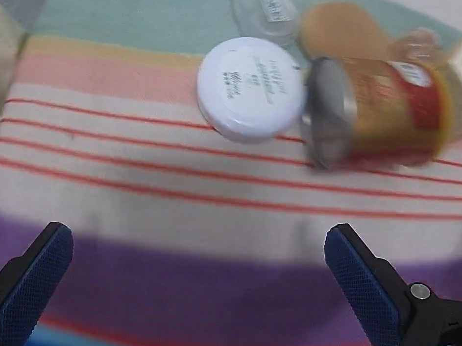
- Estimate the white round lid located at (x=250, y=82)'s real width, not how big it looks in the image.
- About 5.5 cm.
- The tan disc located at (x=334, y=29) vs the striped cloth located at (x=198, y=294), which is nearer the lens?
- The striped cloth sits closer.
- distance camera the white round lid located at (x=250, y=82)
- Somewhere near 14.8 cm.
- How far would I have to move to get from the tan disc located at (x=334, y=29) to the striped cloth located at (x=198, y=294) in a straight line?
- Straight line: 17.2 cm.
